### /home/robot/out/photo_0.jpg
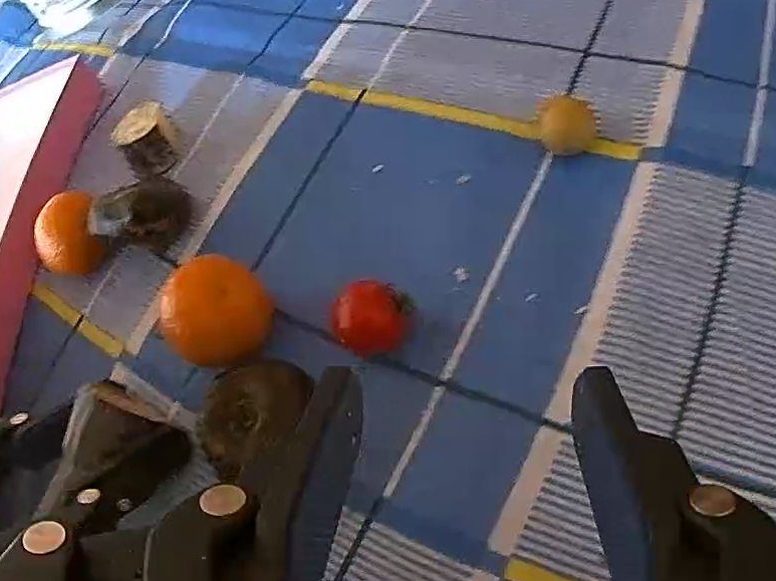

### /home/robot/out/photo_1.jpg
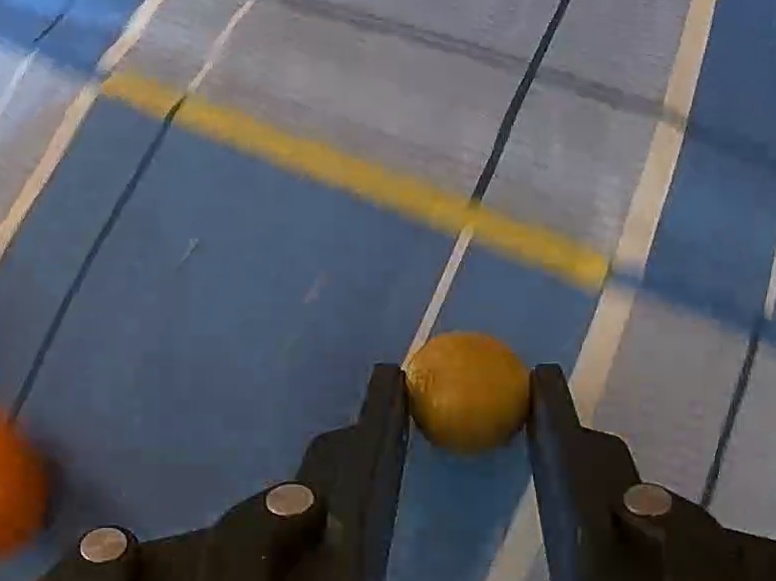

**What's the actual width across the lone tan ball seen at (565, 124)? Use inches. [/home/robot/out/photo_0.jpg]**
0.9

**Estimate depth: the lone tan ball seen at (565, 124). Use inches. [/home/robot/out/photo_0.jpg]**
9.0

